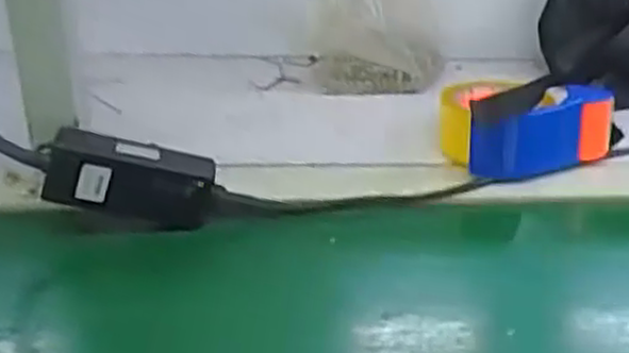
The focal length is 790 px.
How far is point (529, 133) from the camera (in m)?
0.697
